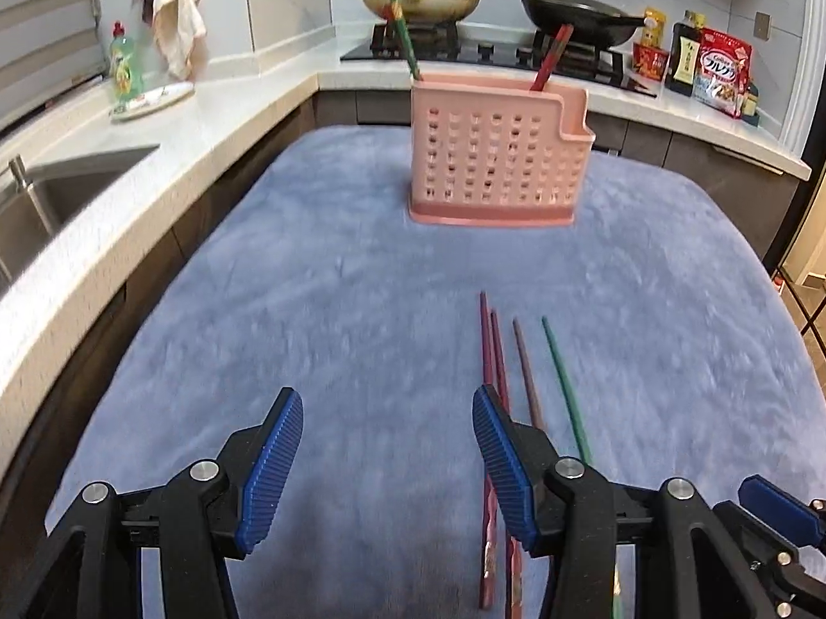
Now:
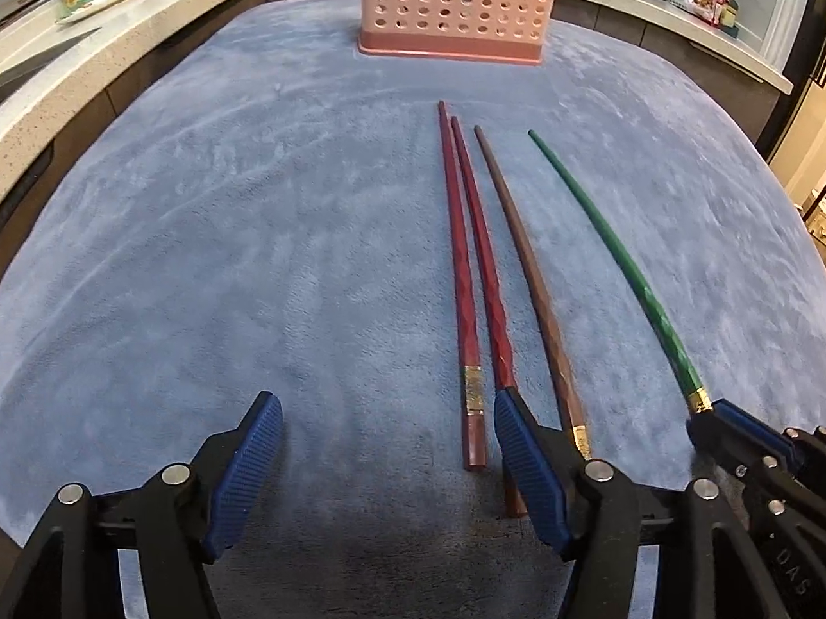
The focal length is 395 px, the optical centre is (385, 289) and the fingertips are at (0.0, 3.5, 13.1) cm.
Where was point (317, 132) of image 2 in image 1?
[377, 327]
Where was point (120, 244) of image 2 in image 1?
[213, 422]
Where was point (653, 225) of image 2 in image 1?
[652, 405]
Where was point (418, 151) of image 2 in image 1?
[462, 351]
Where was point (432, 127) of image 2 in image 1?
[474, 324]
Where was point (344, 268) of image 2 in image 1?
[403, 467]
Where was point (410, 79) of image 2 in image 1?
[456, 261]
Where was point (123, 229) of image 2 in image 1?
[214, 406]
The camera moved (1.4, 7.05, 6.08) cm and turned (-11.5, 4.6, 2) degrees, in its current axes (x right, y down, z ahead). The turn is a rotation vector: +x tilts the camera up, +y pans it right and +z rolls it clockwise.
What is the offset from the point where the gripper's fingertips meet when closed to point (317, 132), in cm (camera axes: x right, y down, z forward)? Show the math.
Match in image 1: (377, 327)
Lens distortion: too large to triangulate
Depth by eye ~ 24.0 cm
Right of the camera ~ -4.4 cm
Down from the camera ~ -10.2 cm
Offset = (right, down, depth) - fingertips = (-4.4, -10.2, 24.0) - (0.0, 3.5, 13.1) = (-4.4, -13.7, 10.9) cm
Would the fingertips close on that exact spot? no
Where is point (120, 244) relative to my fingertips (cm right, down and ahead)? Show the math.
Match in image 1: (213, 422)
Lens distortion: too large to triangulate
Depth by eye ~ 18.5 cm
Right of the camera ~ -14.9 cm
Down from the camera ~ -2.5 cm
Offset = (right, down, depth) - fingertips = (-14.9, -2.5, 18.5) - (0.0, 3.5, 13.1) = (-14.9, -6.0, 5.4) cm
Would the fingertips close on that exact spot? no
